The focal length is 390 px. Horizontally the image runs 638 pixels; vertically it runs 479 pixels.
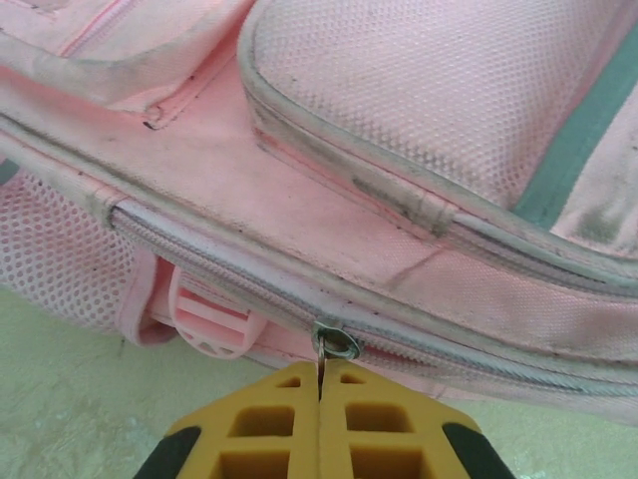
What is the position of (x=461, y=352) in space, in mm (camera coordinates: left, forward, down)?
(-34, 90, 27)

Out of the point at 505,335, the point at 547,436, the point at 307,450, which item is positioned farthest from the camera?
the point at 547,436

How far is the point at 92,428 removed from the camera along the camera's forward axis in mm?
160

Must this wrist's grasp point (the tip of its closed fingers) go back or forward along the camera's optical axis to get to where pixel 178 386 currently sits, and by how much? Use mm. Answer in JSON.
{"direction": "forward", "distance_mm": 73}

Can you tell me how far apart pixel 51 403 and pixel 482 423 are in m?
0.18

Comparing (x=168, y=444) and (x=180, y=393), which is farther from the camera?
(x=180, y=393)

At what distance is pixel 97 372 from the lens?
0.548ft

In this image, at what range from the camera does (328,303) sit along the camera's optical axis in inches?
3.75

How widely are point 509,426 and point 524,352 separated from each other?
99mm

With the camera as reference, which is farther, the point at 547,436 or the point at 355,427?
the point at 547,436

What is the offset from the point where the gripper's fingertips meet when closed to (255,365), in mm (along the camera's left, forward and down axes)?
(27, 76, 22)

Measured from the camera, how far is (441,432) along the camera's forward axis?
61mm

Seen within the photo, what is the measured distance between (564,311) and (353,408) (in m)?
0.06

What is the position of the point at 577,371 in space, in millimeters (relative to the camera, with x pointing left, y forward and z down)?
(-62, 90, 32)

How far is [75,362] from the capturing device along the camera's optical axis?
0.551 feet

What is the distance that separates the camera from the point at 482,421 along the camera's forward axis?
166 millimetres

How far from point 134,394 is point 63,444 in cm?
3.2

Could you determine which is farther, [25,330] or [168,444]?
[25,330]

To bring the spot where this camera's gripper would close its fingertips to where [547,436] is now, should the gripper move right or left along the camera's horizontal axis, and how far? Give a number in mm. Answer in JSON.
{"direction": "right", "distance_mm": 99}

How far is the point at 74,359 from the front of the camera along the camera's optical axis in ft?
0.55

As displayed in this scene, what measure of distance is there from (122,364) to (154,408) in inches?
0.94

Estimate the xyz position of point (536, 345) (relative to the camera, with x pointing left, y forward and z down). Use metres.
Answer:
(-0.052, 0.090, 0.025)

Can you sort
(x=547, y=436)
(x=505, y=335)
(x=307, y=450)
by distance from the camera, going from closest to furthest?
(x=307, y=450)
(x=505, y=335)
(x=547, y=436)

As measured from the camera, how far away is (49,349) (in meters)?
0.17

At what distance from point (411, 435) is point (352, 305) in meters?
0.04

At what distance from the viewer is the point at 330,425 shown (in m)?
0.06

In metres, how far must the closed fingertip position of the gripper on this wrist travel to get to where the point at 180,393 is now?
0.10
